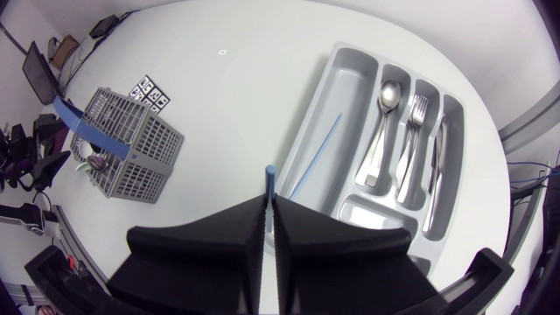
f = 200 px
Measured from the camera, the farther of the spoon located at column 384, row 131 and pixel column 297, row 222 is the spoon located at column 384, row 131.
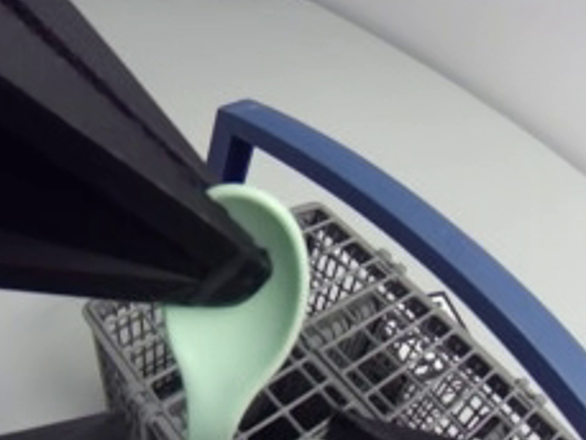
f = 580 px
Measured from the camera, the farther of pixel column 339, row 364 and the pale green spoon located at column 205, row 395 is pixel column 339, row 364.
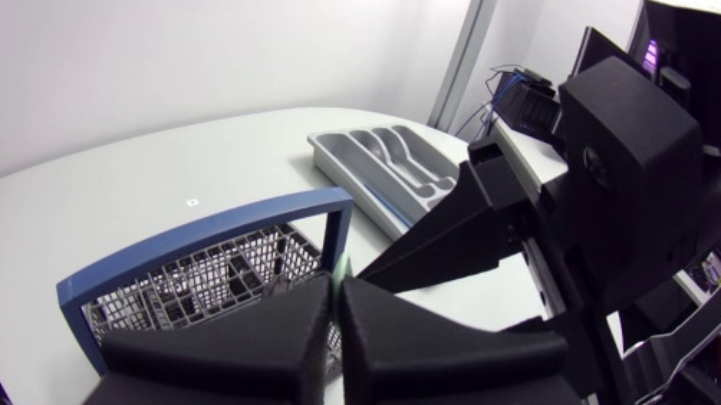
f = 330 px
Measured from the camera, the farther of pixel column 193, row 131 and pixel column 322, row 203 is pixel column 193, row 131.
